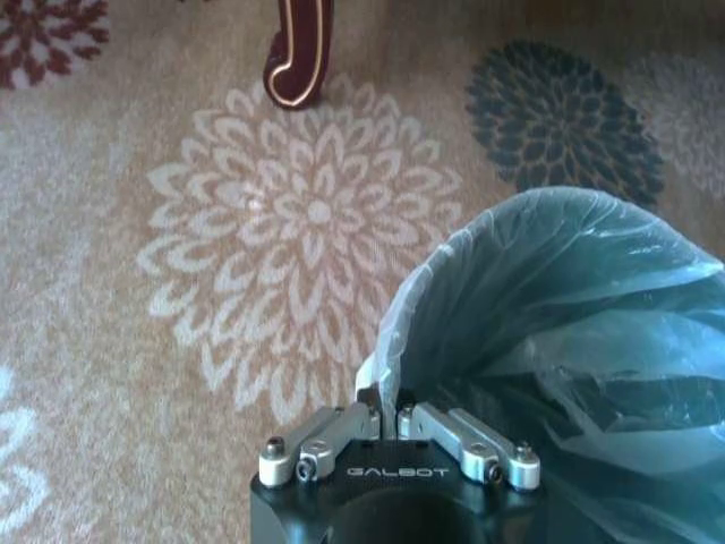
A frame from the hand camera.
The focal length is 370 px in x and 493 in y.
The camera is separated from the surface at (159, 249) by 50.8 centimetres.
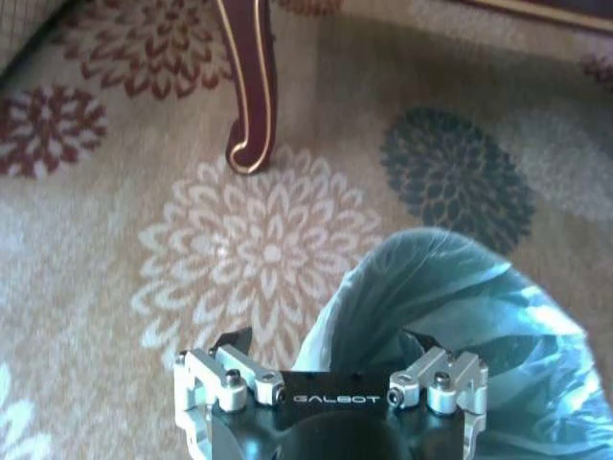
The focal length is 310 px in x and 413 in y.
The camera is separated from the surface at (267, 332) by 53.4 centimetres.
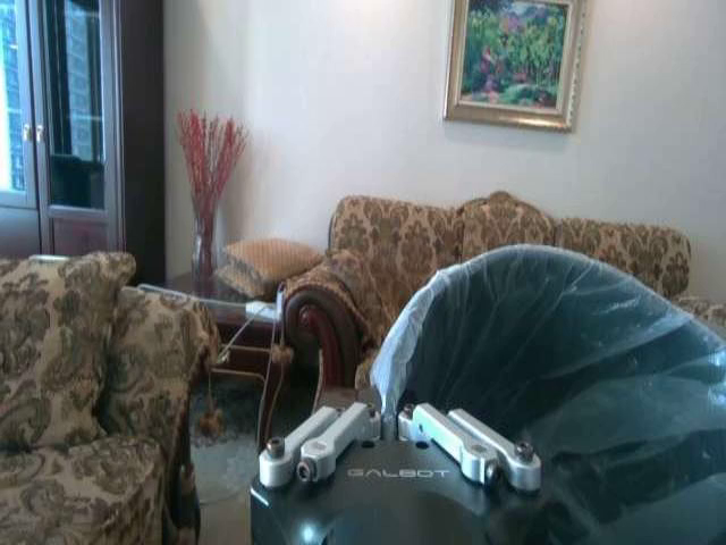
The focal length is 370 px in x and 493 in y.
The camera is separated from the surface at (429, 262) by 211.4 centimetres.
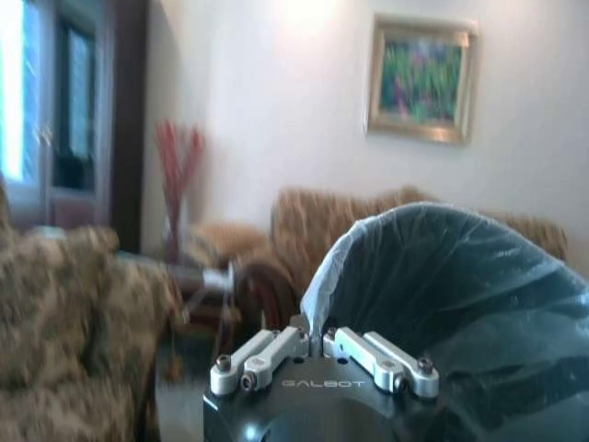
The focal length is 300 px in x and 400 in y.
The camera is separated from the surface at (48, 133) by 210.1 centimetres.
